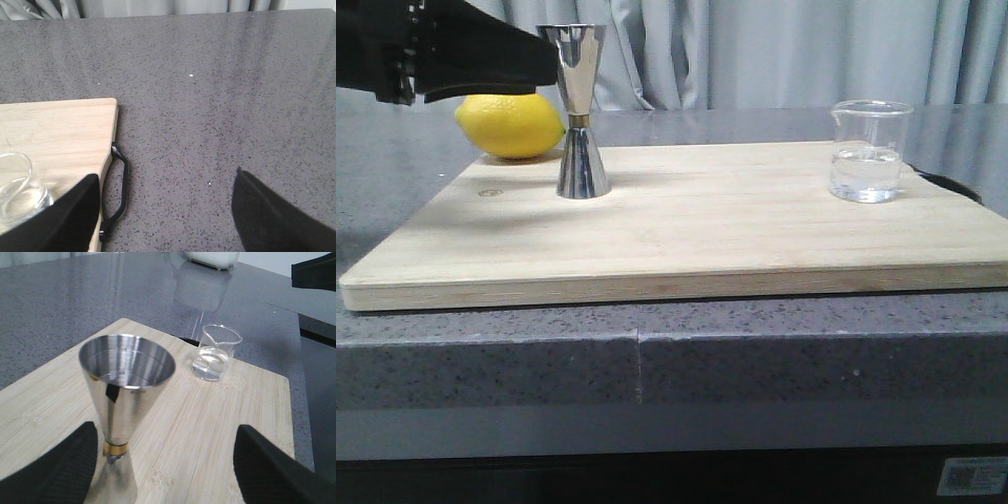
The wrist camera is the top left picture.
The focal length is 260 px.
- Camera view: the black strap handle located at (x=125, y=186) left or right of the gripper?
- left
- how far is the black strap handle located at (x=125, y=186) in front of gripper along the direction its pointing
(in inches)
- 5.3 inches
